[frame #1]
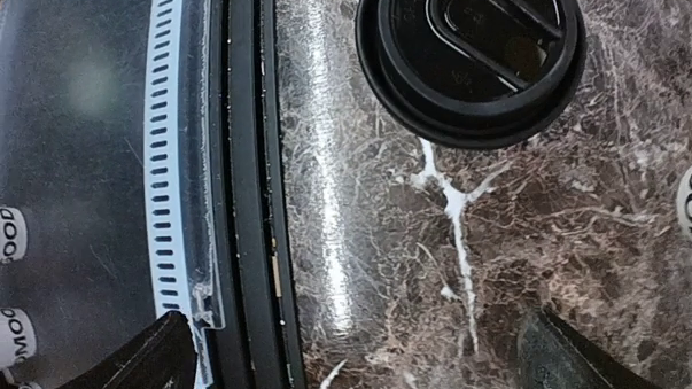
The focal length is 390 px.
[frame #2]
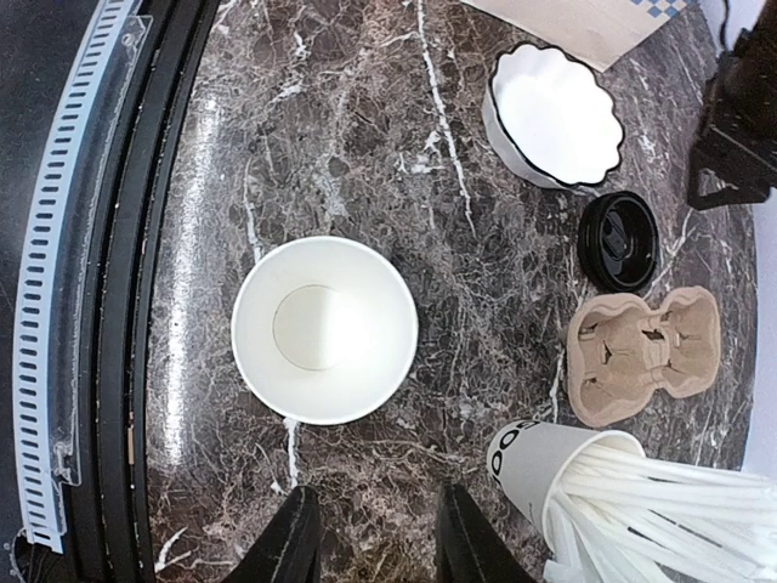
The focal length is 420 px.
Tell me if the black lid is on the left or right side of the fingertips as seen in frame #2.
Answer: right
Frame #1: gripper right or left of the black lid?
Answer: left
